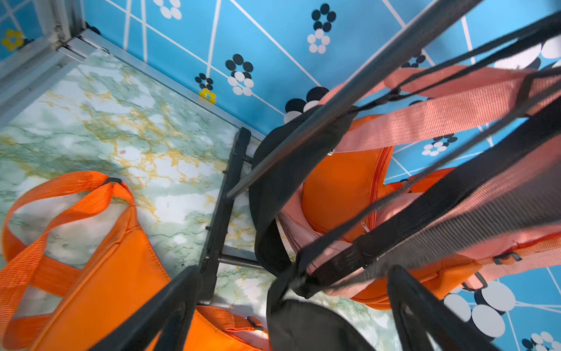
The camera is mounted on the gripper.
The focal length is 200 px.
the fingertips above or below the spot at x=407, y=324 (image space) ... Above
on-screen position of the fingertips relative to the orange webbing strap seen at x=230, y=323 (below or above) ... Above
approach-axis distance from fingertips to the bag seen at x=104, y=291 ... 7 cm
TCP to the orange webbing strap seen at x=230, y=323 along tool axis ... 10 cm
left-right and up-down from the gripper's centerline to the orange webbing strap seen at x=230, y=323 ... Left: 9 cm; down: 24 cm
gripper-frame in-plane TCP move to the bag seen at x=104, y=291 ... Left: 21 cm; down: 13 cm
